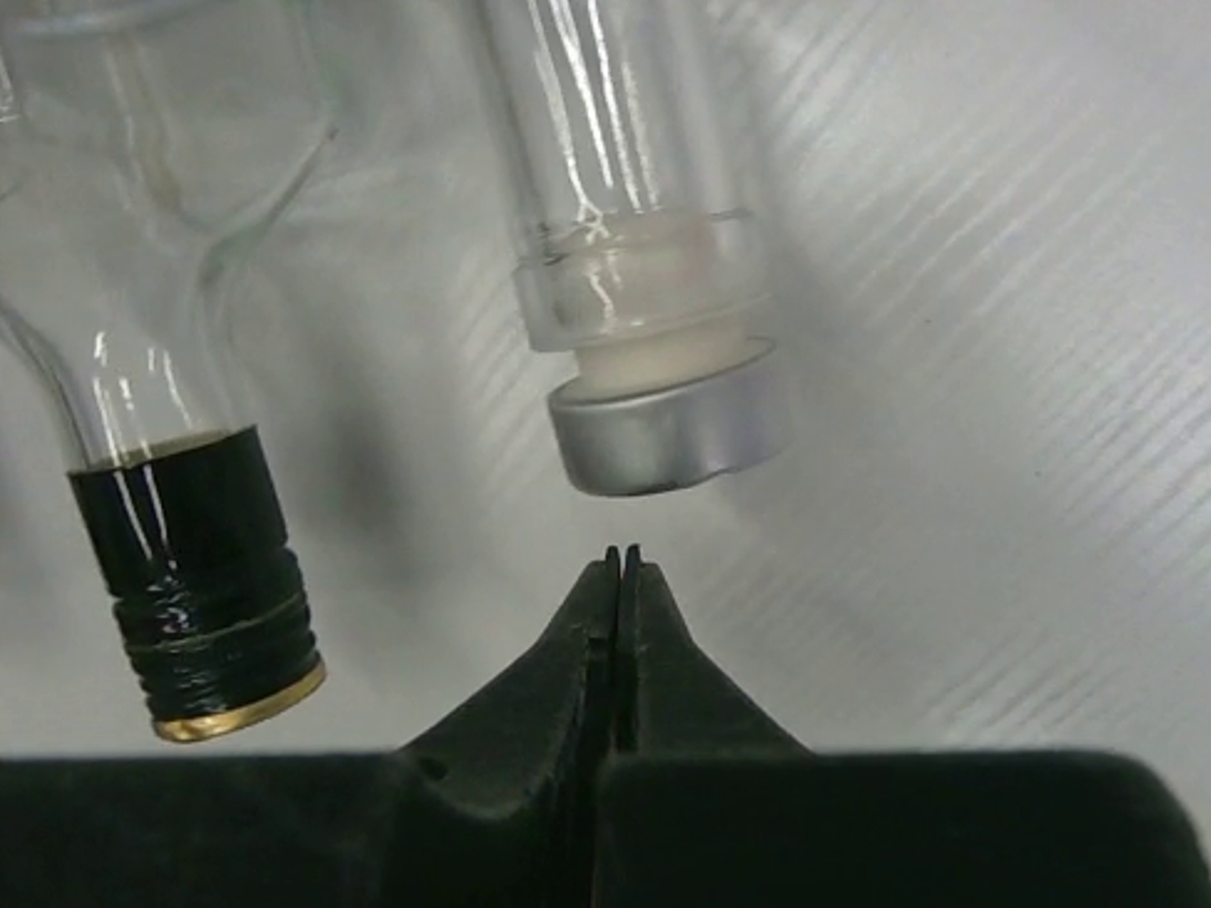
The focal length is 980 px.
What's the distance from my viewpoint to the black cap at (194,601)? 0.153 m
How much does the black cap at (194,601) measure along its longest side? 0.046 m
